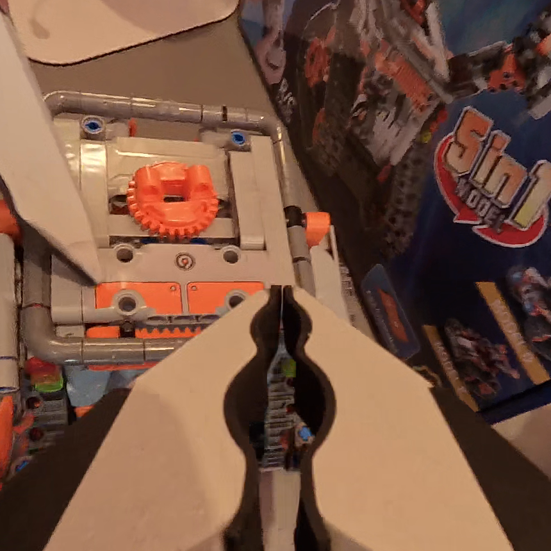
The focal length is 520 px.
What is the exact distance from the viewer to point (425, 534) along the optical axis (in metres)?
0.065

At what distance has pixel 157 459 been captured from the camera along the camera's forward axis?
7.7cm

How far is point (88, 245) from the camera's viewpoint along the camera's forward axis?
14.0cm

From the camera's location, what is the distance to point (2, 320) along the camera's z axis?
0.476 feet

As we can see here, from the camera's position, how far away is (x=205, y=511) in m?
0.068

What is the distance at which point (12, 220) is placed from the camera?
0.157 metres

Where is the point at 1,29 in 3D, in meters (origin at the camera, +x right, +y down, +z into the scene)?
(-0.058, -0.050, 0.119)

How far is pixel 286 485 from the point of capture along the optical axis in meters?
0.244

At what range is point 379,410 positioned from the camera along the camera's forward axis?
0.087 m

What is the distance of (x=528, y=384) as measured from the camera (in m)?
0.206
